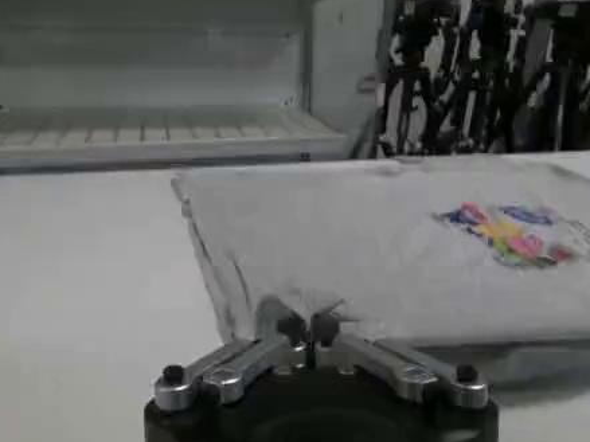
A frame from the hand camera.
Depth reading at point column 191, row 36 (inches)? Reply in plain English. Measured from the camera, point column 191, row 36 is 48.4 in away.
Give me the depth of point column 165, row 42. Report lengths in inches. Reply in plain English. Along the camera's viewing axis, point column 165, row 42 is 47.8 in out.
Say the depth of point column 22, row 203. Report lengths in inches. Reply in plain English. Along the camera's viewing axis, point column 22, row 203 is 18.9 in out.
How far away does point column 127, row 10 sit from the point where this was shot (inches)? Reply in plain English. The estimated depth of point column 127, row 10 from the camera is 45.5 in.
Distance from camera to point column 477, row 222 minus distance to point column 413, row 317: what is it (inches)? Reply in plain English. With point column 413, row 317 set to zero depth, point column 477, row 222 sits at 6.7 in.
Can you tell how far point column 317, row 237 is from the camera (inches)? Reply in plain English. Point column 317, row 237 is at a depth of 17.4 in.
